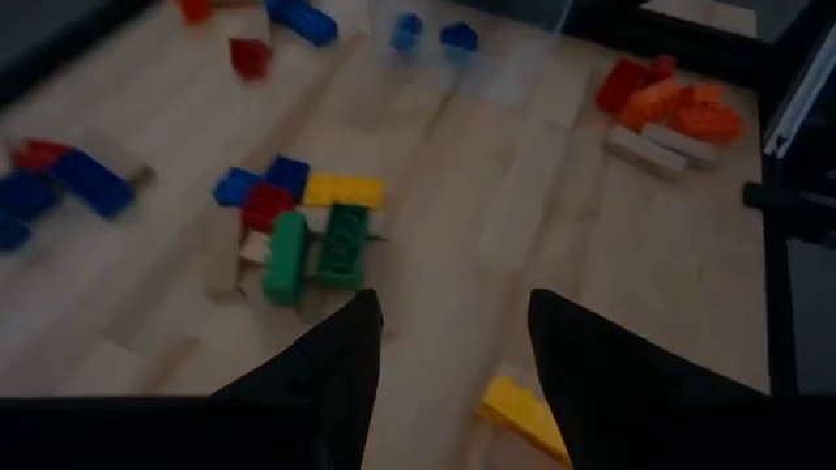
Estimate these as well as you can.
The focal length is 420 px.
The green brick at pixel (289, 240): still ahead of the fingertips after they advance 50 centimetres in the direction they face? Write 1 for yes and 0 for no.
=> 0
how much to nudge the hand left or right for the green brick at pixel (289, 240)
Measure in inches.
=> Roughly 4.2 inches left.
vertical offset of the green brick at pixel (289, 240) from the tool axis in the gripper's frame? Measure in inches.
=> It's 2.0 inches down in the gripper's frame.
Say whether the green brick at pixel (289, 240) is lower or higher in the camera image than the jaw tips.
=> In the camera image, the green brick at pixel (289, 240) appears higher than the jaw tips.
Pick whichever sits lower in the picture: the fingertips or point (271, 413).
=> In the picture, point (271, 413) appears lower than the fingertips.
